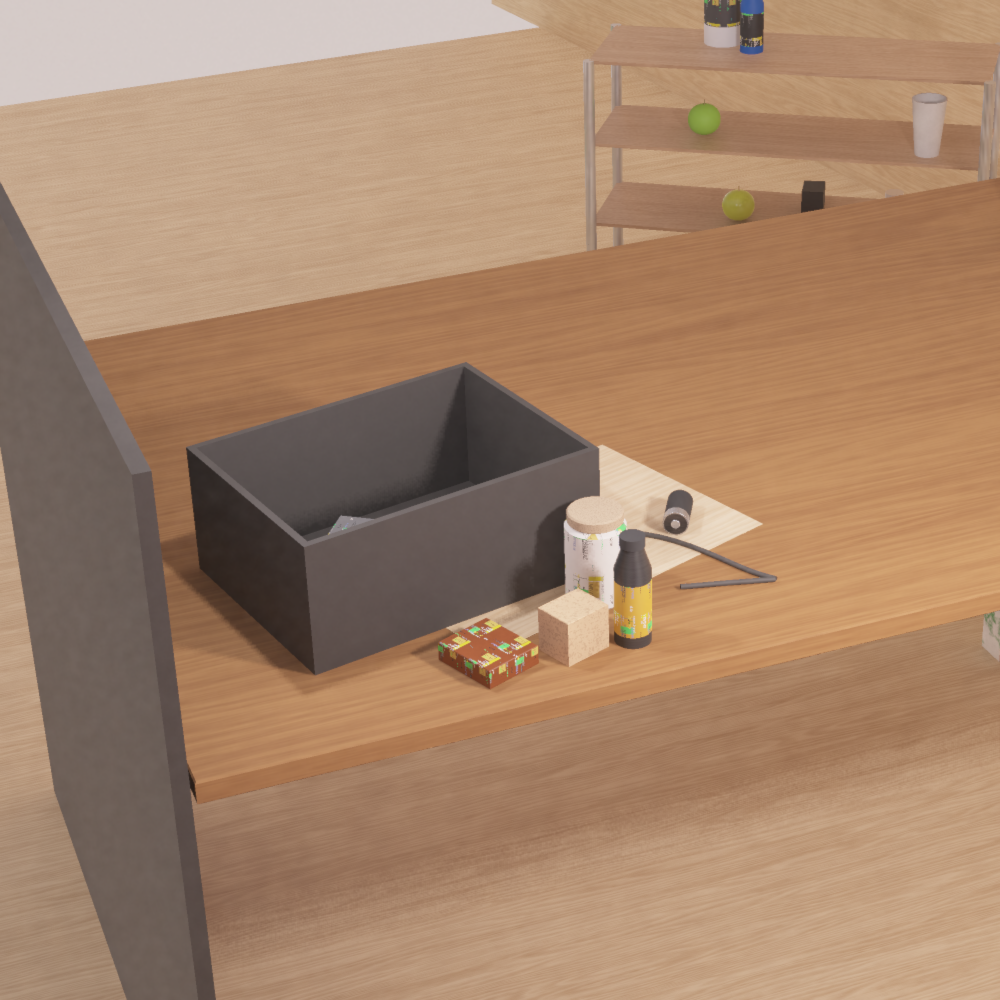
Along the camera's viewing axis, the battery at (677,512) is 286 cm out.
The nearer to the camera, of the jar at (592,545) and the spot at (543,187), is the jar at (592,545).
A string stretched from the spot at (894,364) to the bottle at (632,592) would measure 85 cm.
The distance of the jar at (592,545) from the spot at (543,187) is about 361 cm.
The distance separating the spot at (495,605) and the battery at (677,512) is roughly 28 cm.
